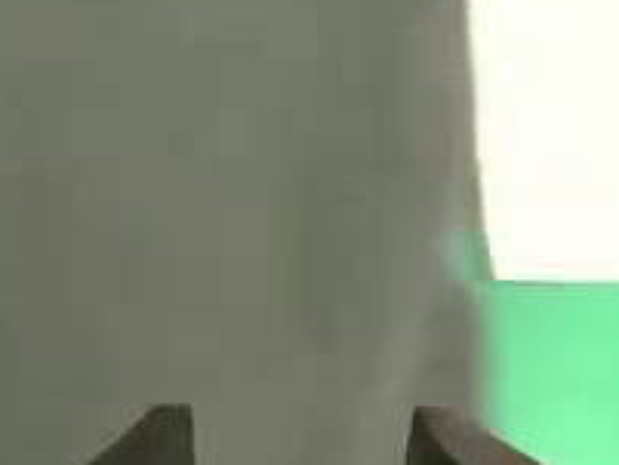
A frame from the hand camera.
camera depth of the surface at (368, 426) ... 11 in
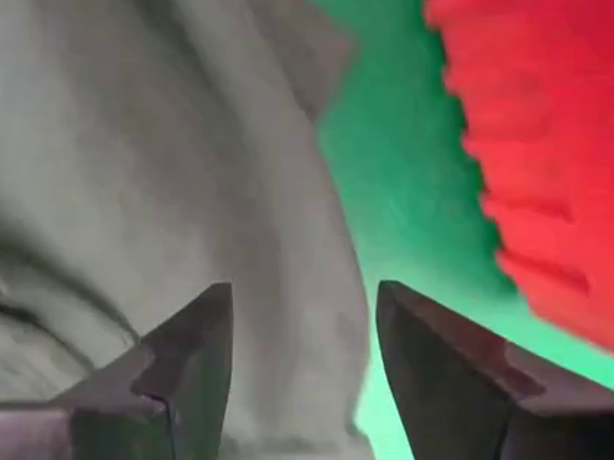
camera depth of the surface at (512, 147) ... 8 in
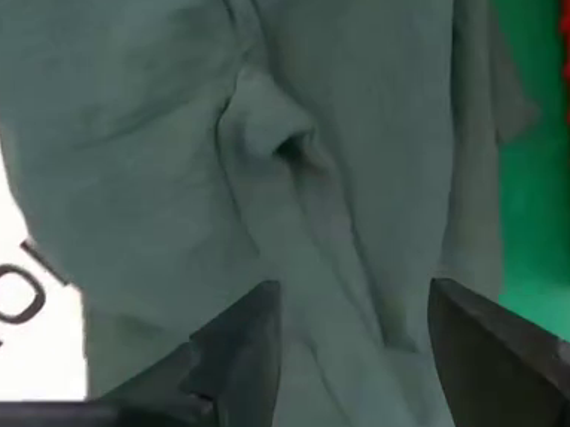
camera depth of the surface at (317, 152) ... 10 in
